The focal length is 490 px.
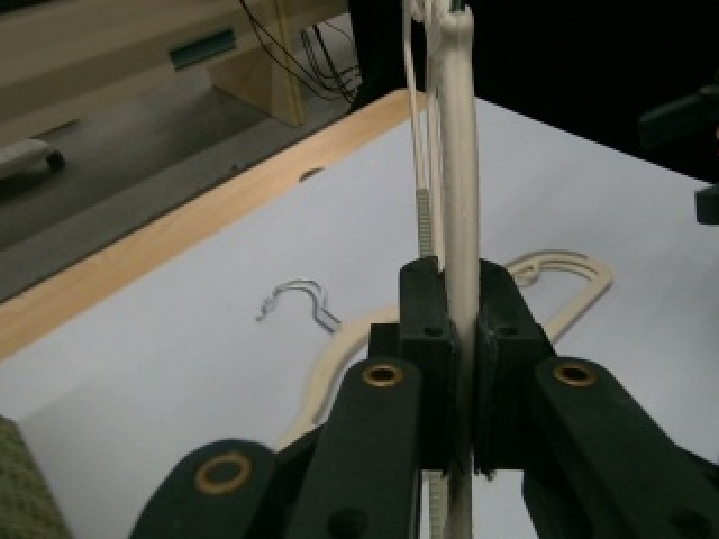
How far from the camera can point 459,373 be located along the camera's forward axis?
8.6 cm

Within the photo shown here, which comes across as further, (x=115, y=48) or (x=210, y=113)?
(x=210, y=113)

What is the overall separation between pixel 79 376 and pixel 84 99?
1184mm

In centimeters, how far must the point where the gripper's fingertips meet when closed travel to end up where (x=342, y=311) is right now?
31.7

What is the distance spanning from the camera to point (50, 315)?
481mm

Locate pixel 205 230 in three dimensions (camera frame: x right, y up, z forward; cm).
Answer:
(-16.8, 4.3, 55.1)

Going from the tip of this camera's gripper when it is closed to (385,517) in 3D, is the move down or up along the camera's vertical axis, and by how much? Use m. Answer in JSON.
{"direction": "down", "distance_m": 0.017}

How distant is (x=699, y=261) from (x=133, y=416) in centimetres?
49.6

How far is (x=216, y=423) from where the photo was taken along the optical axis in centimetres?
36.4

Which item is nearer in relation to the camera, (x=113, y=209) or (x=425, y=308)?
(x=425, y=308)

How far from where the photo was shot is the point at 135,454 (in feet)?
1.161

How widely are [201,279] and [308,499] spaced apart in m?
0.442

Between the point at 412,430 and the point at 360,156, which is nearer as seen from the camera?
the point at 412,430

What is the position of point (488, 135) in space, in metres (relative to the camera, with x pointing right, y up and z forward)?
(0.162, 0.167, 0.597)

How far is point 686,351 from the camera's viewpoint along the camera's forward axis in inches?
14.21

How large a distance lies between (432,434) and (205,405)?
0.330 meters

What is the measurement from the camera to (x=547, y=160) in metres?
0.550

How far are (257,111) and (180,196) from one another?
0.549m

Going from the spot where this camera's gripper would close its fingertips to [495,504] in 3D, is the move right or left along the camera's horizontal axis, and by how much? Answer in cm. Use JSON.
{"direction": "right", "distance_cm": 6.8}

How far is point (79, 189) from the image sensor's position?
167.7cm

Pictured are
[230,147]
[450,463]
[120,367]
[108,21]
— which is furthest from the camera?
[230,147]

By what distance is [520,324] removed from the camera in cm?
8.0

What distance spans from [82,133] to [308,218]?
1.796 meters

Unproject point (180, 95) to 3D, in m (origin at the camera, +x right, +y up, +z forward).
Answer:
(-0.740, 0.727, 2.092)

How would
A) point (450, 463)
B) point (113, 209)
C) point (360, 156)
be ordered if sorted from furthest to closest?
point (113, 209) → point (360, 156) → point (450, 463)

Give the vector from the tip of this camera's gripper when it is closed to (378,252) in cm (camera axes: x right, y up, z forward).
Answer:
(0.1, 2.4, 35.9)

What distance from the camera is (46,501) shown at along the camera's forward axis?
31.9 cm
